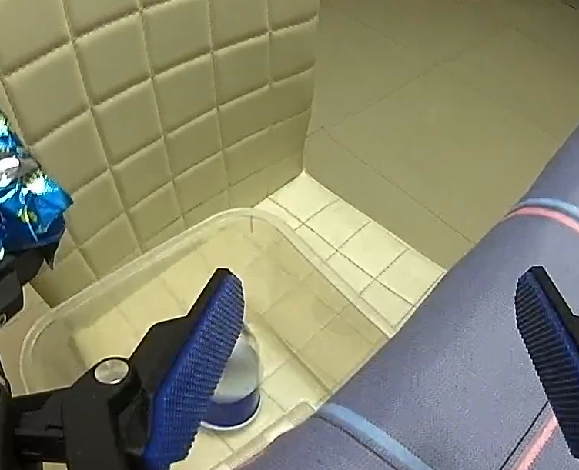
Of the spot at pixel (x=24, y=173) and the spot at pixel (x=148, y=228), the lower depth value goes to the spot at pixel (x=24, y=173).
The spot at pixel (x=418, y=103) appears at a camera distance of five feet.
From where the picture was taken, the spot at pixel (x=333, y=182) is about four feet away.
